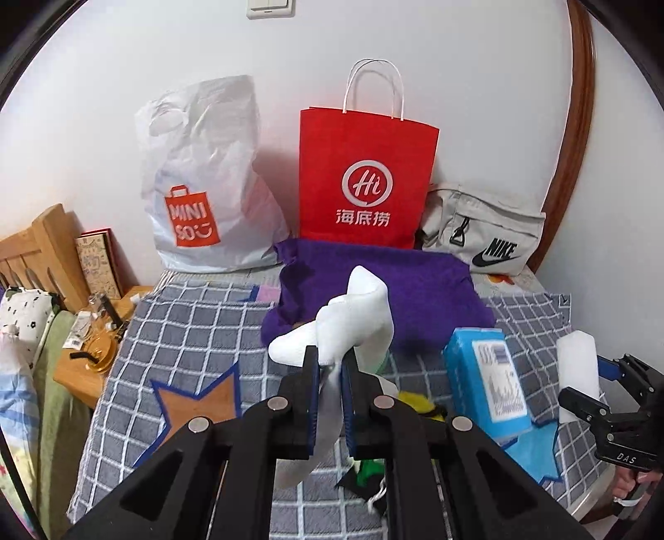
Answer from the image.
The spot at pixel (341, 499) vs the spot at pixel (318, 206), which is nearer the lens? Return JSON. -> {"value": "spot at pixel (341, 499)"}
Checking: how far is the spot at pixel (264, 93) from my camera right now in millimetres? Return JSON. -> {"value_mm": 370}
I'd like the distance from the camera to the spot at pixel (342, 386). [millimetres] Return JSON. -> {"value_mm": 92}
How far is the spot at pixel (139, 134) from where the picture was taken in millimetres? Return JSON. -> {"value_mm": 247}
What is the depth value of the spot at pixel (152, 246) in millimetres? Return JSON. -> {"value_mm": 573}
